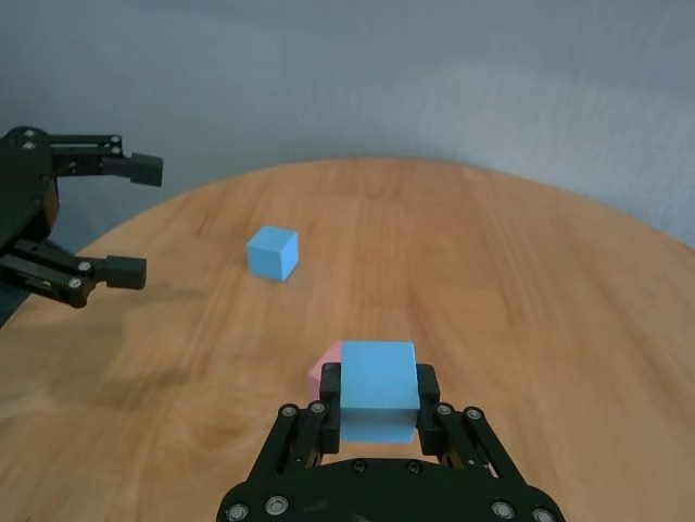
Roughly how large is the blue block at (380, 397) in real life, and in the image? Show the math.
Physical span ~ 3.8 cm
Edge pixels: (380, 342), (380, 442)
Span in pixels = 442 - 342 = 100 px
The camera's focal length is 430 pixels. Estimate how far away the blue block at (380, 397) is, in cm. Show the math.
Distance = focal length * physical span / span in pixels = 430 * 3.8 / 100 = 16.3 cm
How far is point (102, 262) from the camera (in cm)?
21.1
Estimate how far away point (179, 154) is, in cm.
85.5
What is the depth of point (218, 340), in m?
0.295
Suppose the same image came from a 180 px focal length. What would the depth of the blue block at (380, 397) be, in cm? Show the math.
Distance = focal length * physical span / span in pixels = 180 * 3.8 / 100 = 6.8 cm
